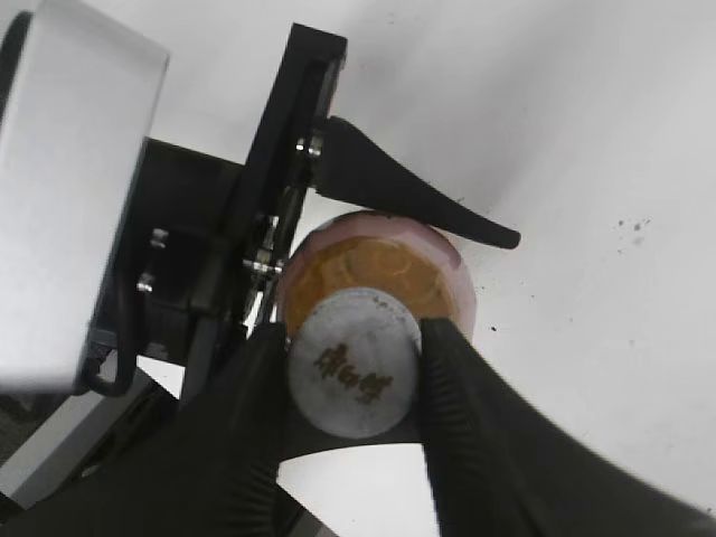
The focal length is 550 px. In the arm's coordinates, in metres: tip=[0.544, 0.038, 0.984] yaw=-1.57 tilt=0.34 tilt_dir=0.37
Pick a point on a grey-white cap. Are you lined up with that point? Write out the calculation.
Grey-white cap: at (355, 360)
Going straight down, the gripper lands at: (355, 363)
Offset right in the image ≈ 0.001 m
Offset up in the image ≈ 0.004 m
Image right, in the arm's axes = (cos(yaw), sin(yaw)) = (cos(-1.57), sin(-1.57)) = (0.001, -1.000)
Image up, in the arm's axes = (-sin(yaw), cos(yaw)) = (1.000, 0.001)
Move = offset right * image right + offset up * image up = 0.001 * (0.001, -1.000) + 0.004 * (1.000, 0.001) = (0.004, -0.001) m
Goal = tip + move = (0.544, 0.038) + (0.004, -0.001) = (0.548, 0.037) m
Length of the move = sqrt(0.004^2 + (-0.001)^2) = 0.004 m
Lined up (within 0.02 m)? 0.004 < 0.02, so yes
